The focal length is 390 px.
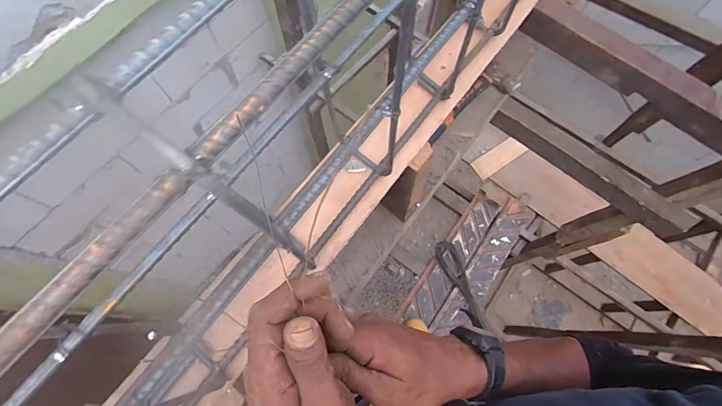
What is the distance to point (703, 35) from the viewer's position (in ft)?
5.72

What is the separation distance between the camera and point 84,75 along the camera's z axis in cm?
125.0

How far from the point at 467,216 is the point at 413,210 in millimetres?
881

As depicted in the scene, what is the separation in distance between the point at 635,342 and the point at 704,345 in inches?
12.08

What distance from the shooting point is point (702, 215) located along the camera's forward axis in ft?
5.21

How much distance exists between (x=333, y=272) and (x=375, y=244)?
9.6 centimetres

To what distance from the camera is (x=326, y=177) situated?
34.0 cm

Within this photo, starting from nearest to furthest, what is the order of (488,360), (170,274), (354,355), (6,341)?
(6,341), (354,355), (488,360), (170,274)

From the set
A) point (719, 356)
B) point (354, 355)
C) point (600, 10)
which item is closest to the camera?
point (354, 355)

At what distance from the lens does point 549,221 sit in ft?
5.42

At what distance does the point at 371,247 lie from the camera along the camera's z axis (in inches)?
29.73

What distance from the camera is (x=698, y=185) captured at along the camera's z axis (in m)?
0.78

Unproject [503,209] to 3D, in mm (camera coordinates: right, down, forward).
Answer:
(595, 27, 1581)

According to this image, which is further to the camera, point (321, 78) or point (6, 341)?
point (321, 78)

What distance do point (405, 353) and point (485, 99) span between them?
74.2cm

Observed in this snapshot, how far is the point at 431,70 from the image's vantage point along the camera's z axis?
61.9cm

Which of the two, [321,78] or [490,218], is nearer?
[321,78]

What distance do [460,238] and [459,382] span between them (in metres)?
1.26

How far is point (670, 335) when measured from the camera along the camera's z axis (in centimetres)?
139.0

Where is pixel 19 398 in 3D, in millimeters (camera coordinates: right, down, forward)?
(-240, 138, 292)

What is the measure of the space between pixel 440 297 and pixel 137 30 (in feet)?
4.55

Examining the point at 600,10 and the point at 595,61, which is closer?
the point at 595,61

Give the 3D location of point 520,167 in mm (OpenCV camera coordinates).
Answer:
(715, -159, 1689)
